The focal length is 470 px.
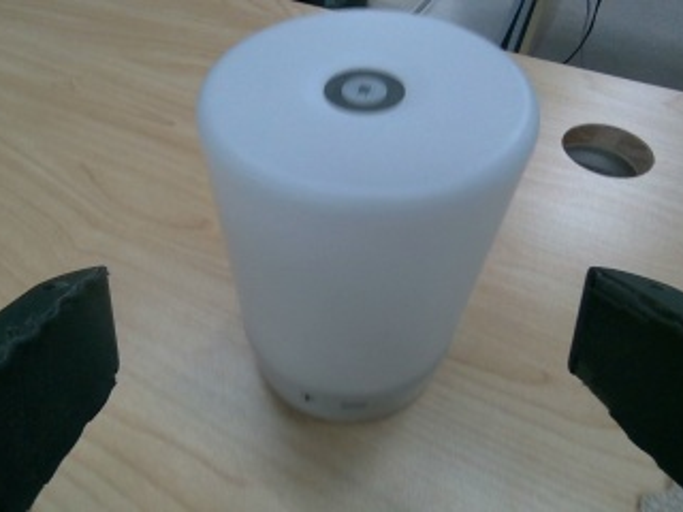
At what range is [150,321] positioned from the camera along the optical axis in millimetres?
206

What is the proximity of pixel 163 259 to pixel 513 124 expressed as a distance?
0.582 ft

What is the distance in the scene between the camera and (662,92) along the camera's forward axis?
32.3cm

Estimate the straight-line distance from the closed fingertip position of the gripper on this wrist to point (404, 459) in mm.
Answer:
95

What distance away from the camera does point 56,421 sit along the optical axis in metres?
0.066

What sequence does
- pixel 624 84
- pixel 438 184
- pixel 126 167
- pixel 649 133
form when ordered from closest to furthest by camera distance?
pixel 438 184
pixel 126 167
pixel 649 133
pixel 624 84

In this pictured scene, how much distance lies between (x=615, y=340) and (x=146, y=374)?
0.173m

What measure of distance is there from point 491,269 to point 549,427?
0.075 metres

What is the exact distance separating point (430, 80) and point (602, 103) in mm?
251

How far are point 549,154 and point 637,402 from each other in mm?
235

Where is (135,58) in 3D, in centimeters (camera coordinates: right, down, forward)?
(-15.8, -15.2, 34.3)

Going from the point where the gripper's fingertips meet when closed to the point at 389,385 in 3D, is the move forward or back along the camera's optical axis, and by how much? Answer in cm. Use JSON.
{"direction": "forward", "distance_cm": 4.7}

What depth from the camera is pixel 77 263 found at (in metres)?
0.224

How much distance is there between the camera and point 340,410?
0.171 m

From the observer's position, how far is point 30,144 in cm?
28.1

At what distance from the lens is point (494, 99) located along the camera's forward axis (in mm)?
115

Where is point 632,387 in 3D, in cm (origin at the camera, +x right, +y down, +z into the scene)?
(4.5, 2.1, 7.6)

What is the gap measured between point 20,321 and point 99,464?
0.434ft

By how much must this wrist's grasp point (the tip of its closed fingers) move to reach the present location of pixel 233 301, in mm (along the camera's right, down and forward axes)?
(-50, 15, 101)

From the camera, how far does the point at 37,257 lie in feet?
0.742

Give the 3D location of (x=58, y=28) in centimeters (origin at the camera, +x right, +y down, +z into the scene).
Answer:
(-23.9, -19.3, 37.1)

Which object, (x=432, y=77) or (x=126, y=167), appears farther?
(x=126, y=167)

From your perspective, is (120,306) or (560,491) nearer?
(560,491)

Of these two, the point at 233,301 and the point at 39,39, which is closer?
the point at 233,301

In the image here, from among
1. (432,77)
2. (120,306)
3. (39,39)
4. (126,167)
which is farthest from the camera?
(39,39)

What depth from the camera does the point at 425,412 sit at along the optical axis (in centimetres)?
18.5

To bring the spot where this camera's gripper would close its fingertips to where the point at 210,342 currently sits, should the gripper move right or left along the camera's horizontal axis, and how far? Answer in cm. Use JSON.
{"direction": "left", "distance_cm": 5.7}
